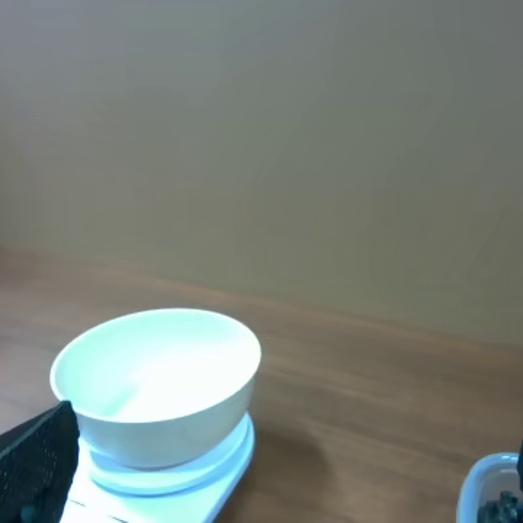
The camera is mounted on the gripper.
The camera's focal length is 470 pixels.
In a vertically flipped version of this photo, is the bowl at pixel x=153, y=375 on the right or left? left
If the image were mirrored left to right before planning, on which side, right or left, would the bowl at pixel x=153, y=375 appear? right
